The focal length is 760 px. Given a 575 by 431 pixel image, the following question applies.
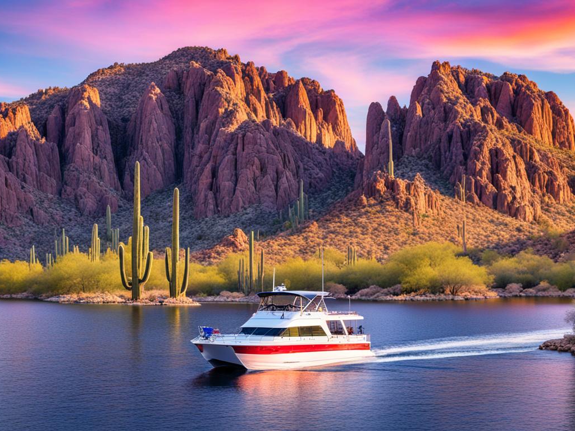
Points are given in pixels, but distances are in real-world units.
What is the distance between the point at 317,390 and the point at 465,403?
7.93m

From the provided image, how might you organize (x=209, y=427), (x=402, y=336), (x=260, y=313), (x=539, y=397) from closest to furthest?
(x=209, y=427) < (x=539, y=397) < (x=260, y=313) < (x=402, y=336)

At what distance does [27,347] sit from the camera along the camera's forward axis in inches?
2342

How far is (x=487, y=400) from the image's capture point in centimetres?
3971

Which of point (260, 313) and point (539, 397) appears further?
point (260, 313)

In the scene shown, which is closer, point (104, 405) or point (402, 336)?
point (104, 405)

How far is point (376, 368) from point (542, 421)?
15.3 metres

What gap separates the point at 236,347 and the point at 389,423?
42.2 ft

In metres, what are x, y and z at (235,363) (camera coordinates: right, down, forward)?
(-3.15, 8.96, 46.14)

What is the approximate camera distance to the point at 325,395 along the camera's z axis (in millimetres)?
40639

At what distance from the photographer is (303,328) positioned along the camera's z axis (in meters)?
47.6

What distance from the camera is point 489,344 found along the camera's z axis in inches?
2418

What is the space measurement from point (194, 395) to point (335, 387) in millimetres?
7930

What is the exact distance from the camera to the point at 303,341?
47246 millimetres

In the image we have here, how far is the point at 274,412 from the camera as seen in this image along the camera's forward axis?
36.7 meters

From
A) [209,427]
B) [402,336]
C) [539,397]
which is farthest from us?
[402,336]

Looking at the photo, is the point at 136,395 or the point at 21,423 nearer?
the point at 21,423

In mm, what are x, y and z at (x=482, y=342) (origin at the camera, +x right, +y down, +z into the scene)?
(15878, 10386, 62628)

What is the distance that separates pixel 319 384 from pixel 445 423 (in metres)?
9.99

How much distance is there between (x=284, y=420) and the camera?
35285mm

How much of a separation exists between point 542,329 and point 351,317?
2848cm

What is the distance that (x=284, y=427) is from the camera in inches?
1342

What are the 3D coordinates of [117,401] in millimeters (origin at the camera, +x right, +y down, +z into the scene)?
(-8856, 9673, 39493)
